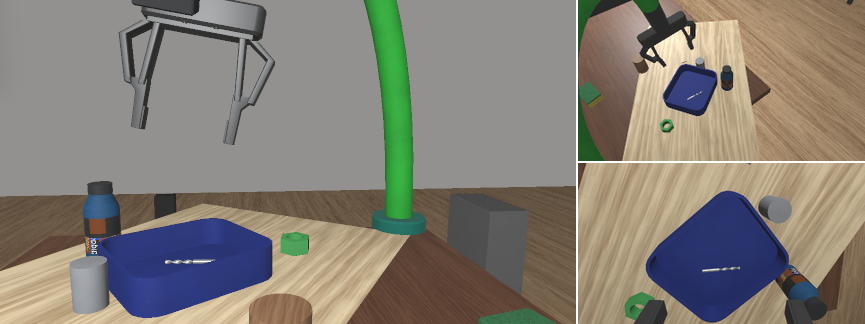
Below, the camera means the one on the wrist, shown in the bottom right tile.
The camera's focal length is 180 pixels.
| left/right shift for the nut @ column 636, row 300 | 0.15 m to the left |
| fingertip line-up move for the cylinder @ column 775, row 209 | 0.06 m to the right, 0.03 m up |
| forward gap from fingertips along the approach axis to the bottle @ column 802, row 291 | 0.10 m |
| jaw tip to the tray @ column 720, row 249 distance | 0.17 m |
| left or right from the gripper to the bottle @ column 802, row 291 | right |
